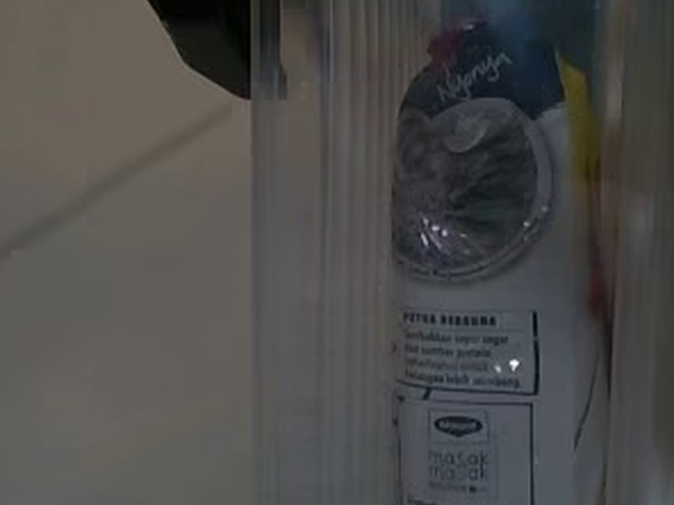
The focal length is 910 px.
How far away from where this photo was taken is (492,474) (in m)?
0.106

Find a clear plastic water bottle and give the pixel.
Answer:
[481, 328]

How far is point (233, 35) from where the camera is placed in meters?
0.084

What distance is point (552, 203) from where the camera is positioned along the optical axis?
0.094 meters

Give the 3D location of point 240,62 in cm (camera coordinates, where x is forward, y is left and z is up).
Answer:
(9.0, 1.0, 1.9)

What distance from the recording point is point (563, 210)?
0.308ft

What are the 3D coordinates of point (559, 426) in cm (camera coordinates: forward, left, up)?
(10.3, -2.5, -2.0)

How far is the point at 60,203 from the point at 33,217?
0.060ft

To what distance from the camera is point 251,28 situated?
87mm

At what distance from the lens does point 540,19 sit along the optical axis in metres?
0.091

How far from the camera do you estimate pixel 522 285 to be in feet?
0.320

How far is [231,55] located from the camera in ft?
0.285
